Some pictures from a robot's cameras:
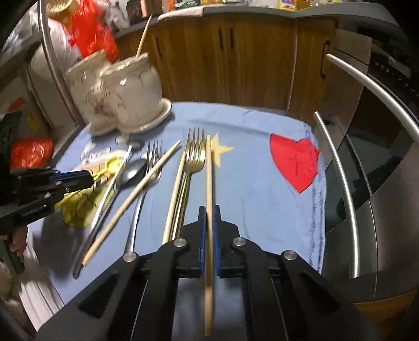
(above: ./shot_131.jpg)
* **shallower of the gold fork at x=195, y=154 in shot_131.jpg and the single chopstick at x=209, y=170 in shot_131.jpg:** single chopstick
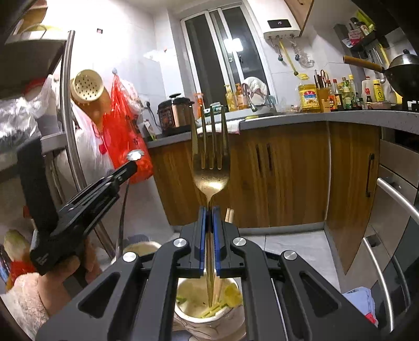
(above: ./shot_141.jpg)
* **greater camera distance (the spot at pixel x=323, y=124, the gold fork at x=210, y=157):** spot at pixel x=323, y=124
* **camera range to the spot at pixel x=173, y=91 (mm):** 1345
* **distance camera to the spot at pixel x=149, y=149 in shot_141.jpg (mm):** 1106
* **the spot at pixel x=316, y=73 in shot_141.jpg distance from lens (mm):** 864
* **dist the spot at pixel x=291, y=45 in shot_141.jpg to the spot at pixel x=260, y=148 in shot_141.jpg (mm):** 1078
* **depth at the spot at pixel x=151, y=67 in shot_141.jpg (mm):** 1193
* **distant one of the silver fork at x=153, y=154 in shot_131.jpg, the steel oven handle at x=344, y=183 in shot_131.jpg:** steel oven handle
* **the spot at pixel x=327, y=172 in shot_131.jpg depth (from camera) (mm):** 408
